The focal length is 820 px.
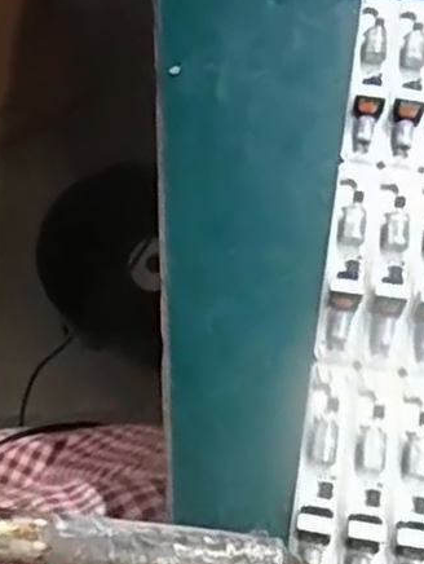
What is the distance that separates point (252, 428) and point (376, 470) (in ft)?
0.138

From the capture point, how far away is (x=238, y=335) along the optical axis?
0.939 ft

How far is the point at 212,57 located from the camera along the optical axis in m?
0.313

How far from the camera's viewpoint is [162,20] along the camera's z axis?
1.042ft

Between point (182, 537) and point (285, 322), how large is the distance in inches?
3.72

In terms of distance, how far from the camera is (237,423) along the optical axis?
0.905ft

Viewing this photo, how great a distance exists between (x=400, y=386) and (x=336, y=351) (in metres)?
0.023

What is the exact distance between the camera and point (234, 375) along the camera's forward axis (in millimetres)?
282

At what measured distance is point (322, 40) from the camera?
31.3cm

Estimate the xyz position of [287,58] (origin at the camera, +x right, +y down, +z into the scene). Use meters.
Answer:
(0.029, -0.085, 0.310)

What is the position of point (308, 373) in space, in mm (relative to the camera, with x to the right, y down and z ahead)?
(32, 30, 276)

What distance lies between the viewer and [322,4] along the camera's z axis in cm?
31.7

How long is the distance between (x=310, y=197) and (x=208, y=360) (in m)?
0.068

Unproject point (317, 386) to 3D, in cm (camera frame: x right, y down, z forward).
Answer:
(3.5, 3.4, 27.4)

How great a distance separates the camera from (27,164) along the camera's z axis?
1.068 metres

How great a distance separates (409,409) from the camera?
268 mm
